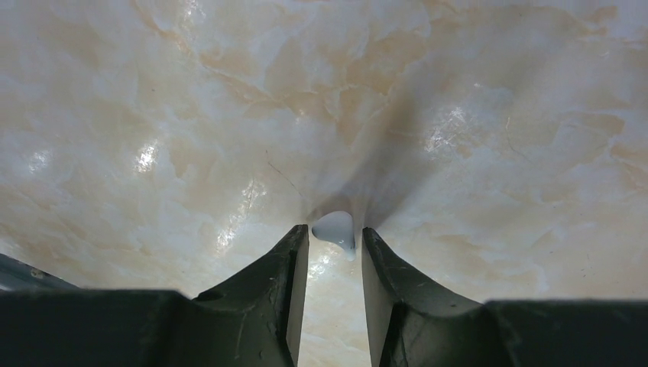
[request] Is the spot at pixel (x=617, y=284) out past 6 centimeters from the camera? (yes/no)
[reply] yes
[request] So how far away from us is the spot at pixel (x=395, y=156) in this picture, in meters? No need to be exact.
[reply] 0.13 meters
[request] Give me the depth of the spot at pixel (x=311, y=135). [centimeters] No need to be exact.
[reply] 13 centimeters
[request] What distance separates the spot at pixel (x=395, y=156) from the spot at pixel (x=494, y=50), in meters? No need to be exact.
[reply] 0.05 meters
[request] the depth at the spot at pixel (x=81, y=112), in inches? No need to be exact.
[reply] 5 inches
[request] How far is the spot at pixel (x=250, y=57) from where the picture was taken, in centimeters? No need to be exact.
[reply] 11 centimeters
